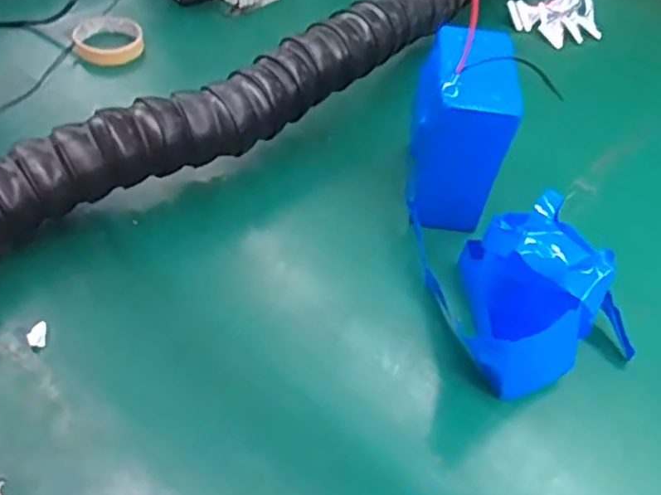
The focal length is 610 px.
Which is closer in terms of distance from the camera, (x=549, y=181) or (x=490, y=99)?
(x=490, y=99)

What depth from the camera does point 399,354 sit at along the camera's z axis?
21.20 inches

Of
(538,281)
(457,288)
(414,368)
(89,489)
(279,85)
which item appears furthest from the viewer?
(279,85)

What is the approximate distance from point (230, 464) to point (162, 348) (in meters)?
0.125

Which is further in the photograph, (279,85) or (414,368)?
(279,85)

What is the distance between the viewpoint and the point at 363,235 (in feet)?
2.149

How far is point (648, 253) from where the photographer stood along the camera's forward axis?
2.239ft

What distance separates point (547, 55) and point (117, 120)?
0.642 m

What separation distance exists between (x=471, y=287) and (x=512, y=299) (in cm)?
8.3

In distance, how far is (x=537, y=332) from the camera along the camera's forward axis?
1.565ft

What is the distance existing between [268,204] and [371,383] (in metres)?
0.254

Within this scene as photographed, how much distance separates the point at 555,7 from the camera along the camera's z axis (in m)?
0.988

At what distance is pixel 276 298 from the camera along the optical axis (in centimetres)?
58.2

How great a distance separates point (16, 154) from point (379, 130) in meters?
0.406

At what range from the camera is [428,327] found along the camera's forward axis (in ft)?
1.836

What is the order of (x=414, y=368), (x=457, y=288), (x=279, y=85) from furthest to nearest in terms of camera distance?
(x=279, y=85) > (x=457, y=288) > (x=414, y=368)

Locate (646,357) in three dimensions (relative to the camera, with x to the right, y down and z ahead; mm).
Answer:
(291, 104, 568)

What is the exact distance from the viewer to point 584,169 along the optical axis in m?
0.753

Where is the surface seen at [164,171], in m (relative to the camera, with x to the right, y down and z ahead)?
(-0.165, -0.073, 0.618)

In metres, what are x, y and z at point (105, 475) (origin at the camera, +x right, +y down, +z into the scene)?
(-0.167, 0.170, 0.434)

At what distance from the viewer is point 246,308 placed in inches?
22.37

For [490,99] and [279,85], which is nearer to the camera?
[490,99]

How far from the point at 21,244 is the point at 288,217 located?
0.864 feet
